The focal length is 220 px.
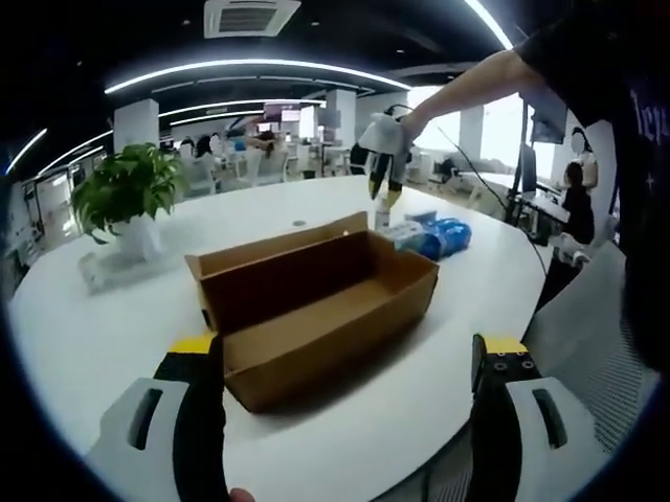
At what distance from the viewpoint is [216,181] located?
91.60 inches

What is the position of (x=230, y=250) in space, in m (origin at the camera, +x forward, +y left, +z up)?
(0.395, 0.223, -0.017)

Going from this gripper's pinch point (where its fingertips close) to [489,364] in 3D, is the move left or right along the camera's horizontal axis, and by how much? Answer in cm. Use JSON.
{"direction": "right", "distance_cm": 6.3}

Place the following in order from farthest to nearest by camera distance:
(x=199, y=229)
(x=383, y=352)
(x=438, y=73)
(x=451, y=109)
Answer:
(x=438, y=73), (x=199, y=229), (x=451, y=109), (x=383, y=352)

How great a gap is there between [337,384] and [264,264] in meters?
0.18

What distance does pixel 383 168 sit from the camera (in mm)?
455

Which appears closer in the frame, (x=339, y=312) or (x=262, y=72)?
(x=339, y=312)

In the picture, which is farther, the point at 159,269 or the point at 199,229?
the point at 199,229

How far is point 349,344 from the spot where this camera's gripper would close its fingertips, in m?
0.10

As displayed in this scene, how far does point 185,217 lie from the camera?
68.5cm

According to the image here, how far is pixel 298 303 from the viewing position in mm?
335

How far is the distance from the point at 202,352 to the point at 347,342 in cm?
15.6

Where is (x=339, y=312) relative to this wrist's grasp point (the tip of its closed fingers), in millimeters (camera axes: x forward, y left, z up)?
(201, 4, -57)

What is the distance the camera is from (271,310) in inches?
12.21

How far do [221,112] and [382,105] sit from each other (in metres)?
4.78

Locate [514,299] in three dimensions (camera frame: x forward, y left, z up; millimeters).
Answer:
(334, -339, -116)

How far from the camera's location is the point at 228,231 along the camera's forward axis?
57.2 centimetres

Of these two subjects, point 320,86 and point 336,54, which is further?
point 320,86

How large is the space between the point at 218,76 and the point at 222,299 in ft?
18.36

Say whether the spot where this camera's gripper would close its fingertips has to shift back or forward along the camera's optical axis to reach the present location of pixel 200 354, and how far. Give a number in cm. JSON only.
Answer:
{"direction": "back", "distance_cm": 4.8}

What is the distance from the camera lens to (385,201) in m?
0.48

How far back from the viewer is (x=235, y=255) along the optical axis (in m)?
0.40

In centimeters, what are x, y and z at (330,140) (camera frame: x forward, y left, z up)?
(396.5, 27.0, 194.9)

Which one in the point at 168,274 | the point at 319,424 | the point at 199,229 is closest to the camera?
the point at 319,424

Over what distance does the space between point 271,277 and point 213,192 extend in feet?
8.27

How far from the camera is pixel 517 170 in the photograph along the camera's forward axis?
793 mm

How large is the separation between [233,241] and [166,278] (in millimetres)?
207
